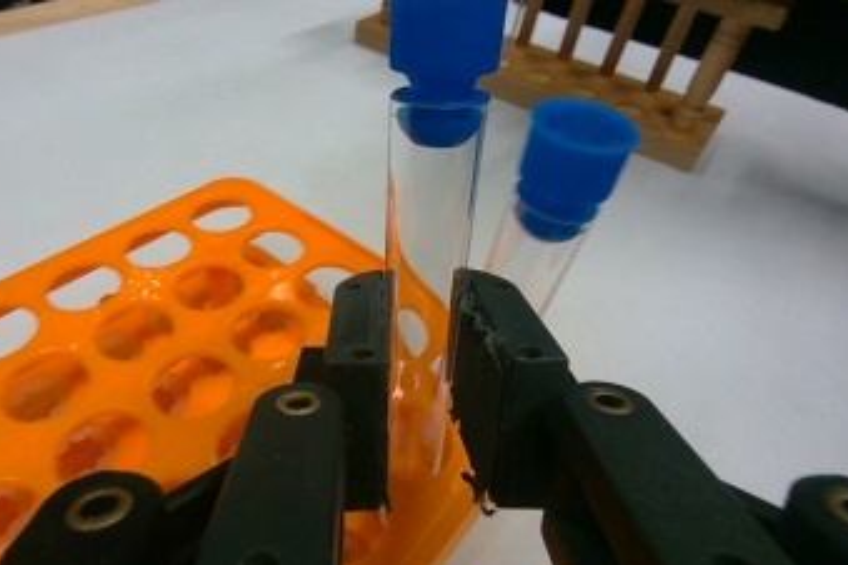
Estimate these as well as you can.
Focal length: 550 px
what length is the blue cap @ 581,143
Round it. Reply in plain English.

around 2cm

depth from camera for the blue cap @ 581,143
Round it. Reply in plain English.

It's about 8cm away.

